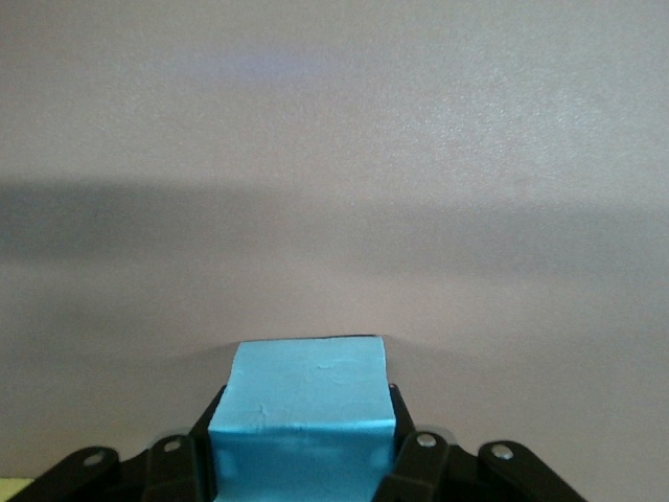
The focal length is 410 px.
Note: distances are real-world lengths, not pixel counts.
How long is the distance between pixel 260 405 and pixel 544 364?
133mm

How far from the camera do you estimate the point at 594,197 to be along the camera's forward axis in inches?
6.77

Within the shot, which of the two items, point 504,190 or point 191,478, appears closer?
point 191,478

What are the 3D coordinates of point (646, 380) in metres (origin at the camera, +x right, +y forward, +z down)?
(0.148, 0.191, 0.061)

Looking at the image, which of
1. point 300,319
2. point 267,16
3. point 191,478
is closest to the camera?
point 191,478

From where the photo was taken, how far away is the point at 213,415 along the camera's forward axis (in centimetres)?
12.8

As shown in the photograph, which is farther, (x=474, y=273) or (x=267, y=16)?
(x=474, y=273)

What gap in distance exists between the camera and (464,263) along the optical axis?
174 mm

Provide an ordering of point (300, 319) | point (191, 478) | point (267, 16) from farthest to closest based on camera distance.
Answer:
point (300, 319)
point (267, 16)
point (191, 478)

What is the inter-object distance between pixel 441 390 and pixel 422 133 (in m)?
0.12

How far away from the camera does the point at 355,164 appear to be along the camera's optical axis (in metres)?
0.16

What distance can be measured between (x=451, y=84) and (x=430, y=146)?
1.00 inches

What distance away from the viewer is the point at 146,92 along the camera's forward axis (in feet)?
0.51

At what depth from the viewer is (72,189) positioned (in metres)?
0.16

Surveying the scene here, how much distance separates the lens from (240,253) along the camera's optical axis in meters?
0.17

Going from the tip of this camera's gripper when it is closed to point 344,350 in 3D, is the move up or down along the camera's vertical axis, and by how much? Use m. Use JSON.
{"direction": "up", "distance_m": 0.020}

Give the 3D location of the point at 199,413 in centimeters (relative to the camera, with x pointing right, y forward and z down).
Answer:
(-6.2, 18.2, 7.3)

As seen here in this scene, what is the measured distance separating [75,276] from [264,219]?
0.08 metres

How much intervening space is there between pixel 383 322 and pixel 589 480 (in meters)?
0.14

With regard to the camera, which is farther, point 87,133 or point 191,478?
point 87,133

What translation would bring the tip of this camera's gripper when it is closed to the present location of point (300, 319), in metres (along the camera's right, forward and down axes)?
(-0.005, 0.011, -0.031)

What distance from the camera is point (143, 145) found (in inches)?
6.21

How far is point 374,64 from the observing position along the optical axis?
15.6cm

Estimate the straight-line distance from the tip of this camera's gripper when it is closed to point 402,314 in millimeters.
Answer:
53

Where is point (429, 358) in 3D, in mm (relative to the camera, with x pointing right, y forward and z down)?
(41, 182, 48)

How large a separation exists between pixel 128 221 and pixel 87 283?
3.3 cm

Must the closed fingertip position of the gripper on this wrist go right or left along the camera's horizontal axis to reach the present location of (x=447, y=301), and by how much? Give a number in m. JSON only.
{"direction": "right", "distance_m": 0.059}
